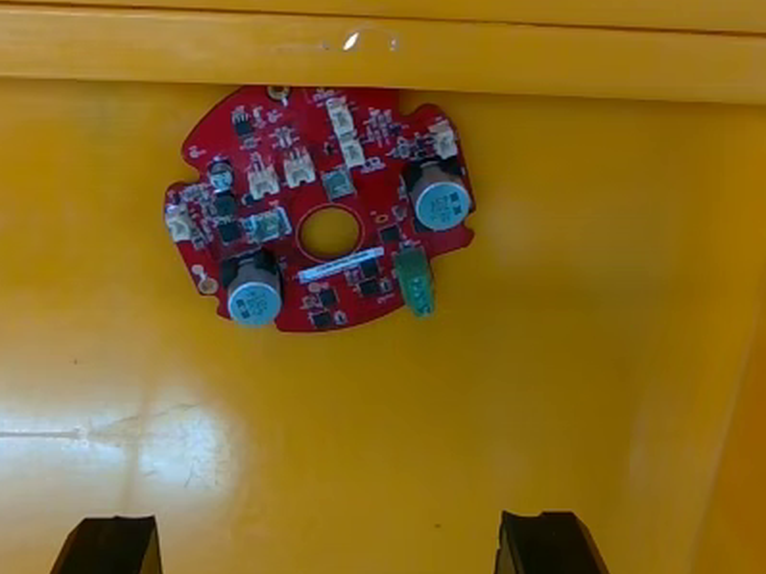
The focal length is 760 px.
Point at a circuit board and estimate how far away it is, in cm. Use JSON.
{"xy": [258, 169], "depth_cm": 22.1}
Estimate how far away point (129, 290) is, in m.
0.244
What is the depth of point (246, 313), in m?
0.226
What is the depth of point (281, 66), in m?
0.161
